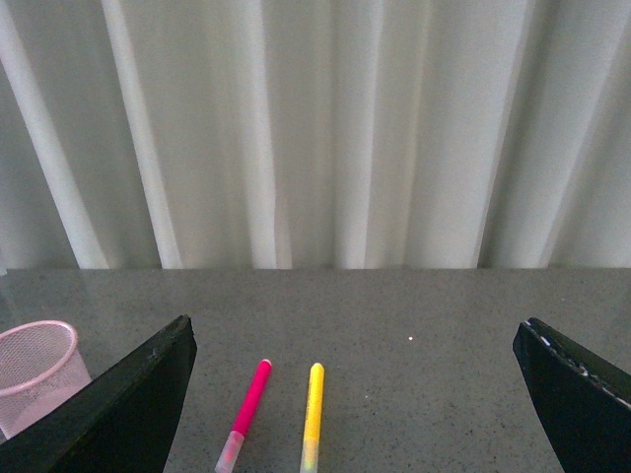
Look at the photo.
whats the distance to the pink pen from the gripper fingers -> 34.0 cm.
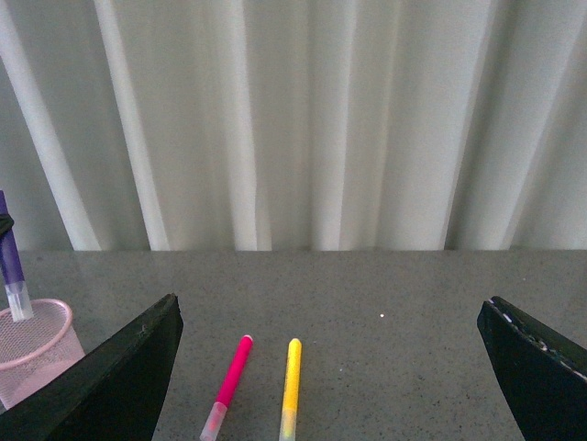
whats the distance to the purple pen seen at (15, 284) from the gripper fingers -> 32.5 cm.
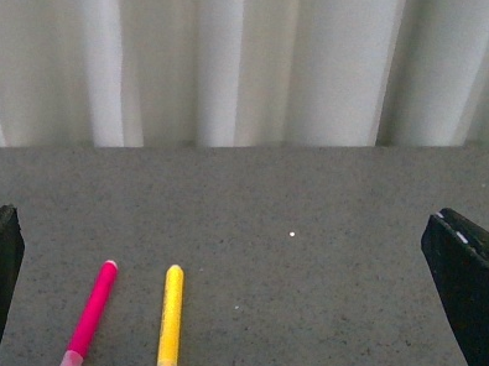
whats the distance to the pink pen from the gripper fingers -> 33.0 cm.
